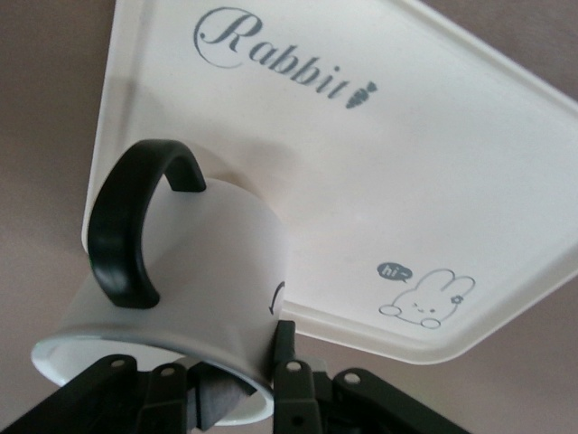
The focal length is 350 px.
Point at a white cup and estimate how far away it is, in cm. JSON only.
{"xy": [211, 257], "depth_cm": 12.9}
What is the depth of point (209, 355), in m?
0.103
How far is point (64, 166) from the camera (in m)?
0.199
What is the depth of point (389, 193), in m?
0.208
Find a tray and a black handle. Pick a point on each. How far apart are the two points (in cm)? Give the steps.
Tray: at (414, 158), depth ≈ 19.4 cm
Black handle: at (119, 210), depth ≈ 9.2 cm
Difference in the image plane ≈ 11.8 cm
Depth difference = 19.4 - 9.2 = 10.2 cm
Straight-line distance = sqrt(difference in the image plane^2 + depth difference^2) = sqrt(11.8^2 + 10.2^2) = 15.6 cm
